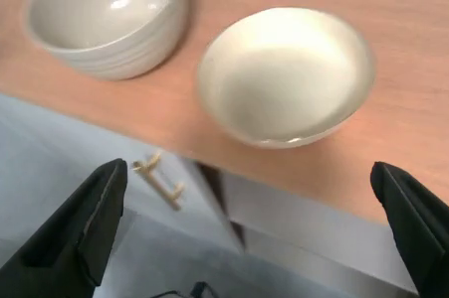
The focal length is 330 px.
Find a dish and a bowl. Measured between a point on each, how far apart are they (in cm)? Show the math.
Dish: pixel (287, 74), depth ≈ 29.1 cm
Bowl: pixel (105, 30), depth ≈ 33.9 cm
Offset across the image ≈ 19.1 cm
Depth offset = 33.9 − 29.1 = 4.8 cm
Total distance = √(offset across the image² + depth offset²) = √(19.1² + 4.8²) = 19.7 cm
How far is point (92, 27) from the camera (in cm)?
32.9
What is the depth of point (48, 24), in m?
0.293
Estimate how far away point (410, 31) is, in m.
0.302
